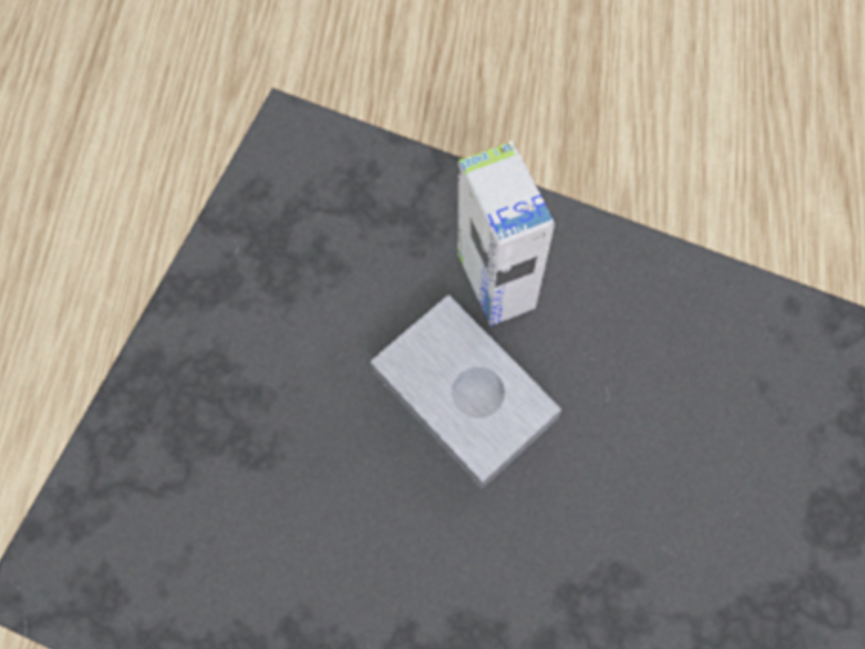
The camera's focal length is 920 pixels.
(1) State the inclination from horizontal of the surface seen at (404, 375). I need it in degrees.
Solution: ~1°.
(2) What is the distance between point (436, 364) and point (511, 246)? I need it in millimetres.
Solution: ~80 mm.
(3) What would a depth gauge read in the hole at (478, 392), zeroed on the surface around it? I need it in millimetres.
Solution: ~13 mm.
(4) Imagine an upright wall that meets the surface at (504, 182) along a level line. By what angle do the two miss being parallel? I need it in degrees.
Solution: ~90°.
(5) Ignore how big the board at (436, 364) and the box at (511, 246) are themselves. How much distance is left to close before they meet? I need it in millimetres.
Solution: ~9 mm.
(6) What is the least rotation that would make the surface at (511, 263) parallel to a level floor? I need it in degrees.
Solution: ~90°.
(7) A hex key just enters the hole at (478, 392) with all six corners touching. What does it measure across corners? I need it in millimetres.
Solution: ~24 mm.
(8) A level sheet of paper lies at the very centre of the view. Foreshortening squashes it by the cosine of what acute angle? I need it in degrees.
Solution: ~20°.
